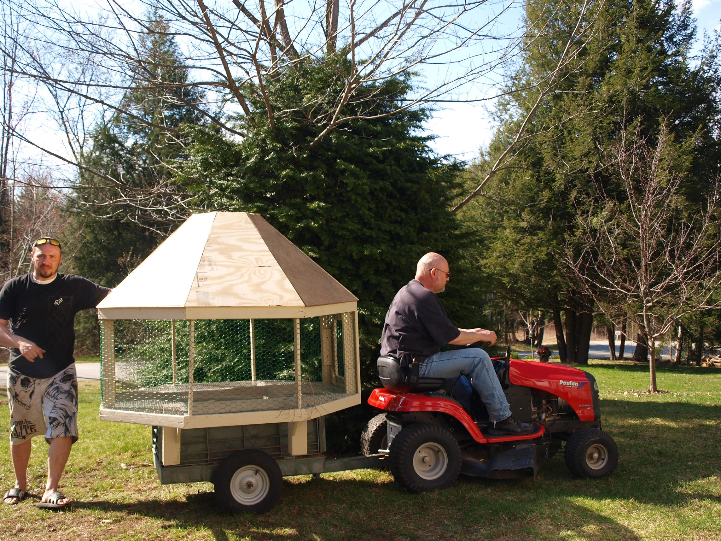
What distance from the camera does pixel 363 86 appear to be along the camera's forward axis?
7285 millimetres

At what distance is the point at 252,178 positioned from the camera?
6739 millimetres

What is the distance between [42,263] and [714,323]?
79.6 feet

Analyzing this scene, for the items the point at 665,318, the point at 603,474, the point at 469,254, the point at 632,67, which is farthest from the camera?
the point at 632,67

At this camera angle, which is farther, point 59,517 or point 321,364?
point 321,364

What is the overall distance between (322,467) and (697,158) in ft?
60.4

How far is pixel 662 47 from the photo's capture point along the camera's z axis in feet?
62.6

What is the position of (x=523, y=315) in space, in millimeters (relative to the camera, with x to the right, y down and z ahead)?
(7552, 2098, 28441)

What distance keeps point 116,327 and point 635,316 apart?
12.9 metres

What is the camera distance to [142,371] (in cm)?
586

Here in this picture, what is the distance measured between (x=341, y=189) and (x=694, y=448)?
4655 millimetres

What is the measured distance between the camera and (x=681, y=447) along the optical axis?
255 inches

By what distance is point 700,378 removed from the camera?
16459 millimetres

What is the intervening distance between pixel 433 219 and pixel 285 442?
344 cm

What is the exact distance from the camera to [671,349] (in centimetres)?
2775

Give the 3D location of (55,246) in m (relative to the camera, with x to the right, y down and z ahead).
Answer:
(-2.42, -0.19, 4.86)

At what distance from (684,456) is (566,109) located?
1403 centimetres

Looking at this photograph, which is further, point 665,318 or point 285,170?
point 665,318

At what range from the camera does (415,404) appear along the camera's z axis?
16.1 feet

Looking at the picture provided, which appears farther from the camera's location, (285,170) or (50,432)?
(285,170)

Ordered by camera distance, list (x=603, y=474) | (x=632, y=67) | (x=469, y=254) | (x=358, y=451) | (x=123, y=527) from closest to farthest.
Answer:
(x=123, y=527) < (x=603, y=474) < (x=358, y=451) < (x=469, y=254) < (x=632, y=67)

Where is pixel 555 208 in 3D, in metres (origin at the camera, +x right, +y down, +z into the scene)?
(6.19, -1.98, 19.50)

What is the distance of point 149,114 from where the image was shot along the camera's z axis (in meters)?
12.3
